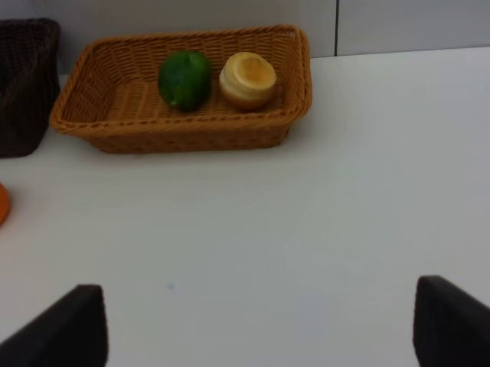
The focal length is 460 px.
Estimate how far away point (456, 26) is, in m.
0.62
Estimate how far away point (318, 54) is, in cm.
66.3
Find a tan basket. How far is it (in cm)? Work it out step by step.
Location: (183, 131)
Opposite edges: (56, 102), (311, 84)
Apparent size = sqrt((311 - 56)^2 + (102 - 84)^2) = 256 px
Physical size ≈ 29.2 cm
Distance from the camera = focal length * physical size / apparent size = 460 * 29.2 / 256 = 52.5 cm
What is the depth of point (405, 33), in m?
0.63
